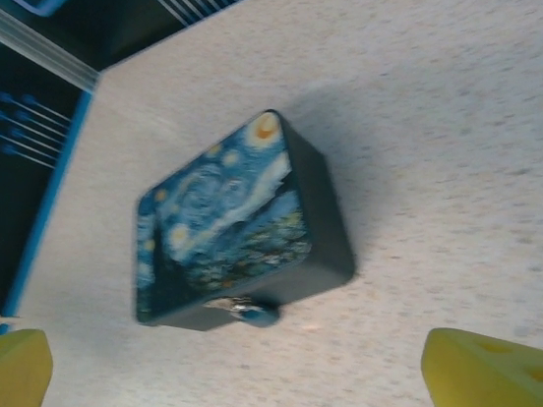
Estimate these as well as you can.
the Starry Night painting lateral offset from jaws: 1 centimeter to the left
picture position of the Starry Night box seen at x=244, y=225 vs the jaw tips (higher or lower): higher
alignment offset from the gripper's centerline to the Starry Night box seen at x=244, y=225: right by 1 centimeter, then down by 6 centimeters
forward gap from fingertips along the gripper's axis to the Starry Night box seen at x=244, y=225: 17 centimeters
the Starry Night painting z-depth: 29 centimeters
